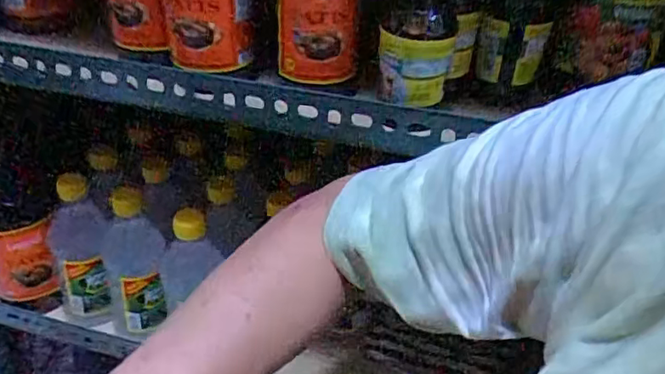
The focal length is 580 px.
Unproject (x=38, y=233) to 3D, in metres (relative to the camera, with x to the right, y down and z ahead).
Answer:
(-0.300, 0.047, 0.589)

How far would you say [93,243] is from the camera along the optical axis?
0.583 m

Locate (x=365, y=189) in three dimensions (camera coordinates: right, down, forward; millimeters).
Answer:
(20, 2, 348)

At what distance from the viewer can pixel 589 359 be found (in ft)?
0.732

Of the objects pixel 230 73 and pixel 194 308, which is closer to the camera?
pixel 194 308

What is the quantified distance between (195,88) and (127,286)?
10.45 inches

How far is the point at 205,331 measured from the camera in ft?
0.982

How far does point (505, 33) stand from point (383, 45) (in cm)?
9.1

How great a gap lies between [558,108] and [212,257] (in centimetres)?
39.4

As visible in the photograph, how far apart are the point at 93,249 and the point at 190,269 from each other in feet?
0.330

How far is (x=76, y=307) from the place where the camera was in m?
0.628

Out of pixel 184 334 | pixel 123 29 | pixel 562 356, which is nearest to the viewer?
pixel 562 356

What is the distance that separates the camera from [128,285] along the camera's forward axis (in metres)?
0.579

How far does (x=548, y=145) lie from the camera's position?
253 mm

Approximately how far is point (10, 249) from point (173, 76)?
12.81 inches

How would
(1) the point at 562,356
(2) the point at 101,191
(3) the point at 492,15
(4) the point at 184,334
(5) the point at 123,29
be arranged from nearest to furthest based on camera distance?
(1) the point at 562,356 → (4) the point at 184,334 → (3) the point at 492,15 → (5) the point at 123,29 → (2) the point at 101,191

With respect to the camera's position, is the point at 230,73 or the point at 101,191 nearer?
the point at 230,73

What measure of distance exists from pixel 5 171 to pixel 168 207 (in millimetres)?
160

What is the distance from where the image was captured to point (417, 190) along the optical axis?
1.059 feet

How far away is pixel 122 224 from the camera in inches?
22.61

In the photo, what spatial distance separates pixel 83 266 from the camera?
587 mm

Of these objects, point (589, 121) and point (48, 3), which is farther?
point (48, 3)

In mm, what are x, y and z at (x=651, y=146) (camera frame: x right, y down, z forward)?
(122, -15, 220)
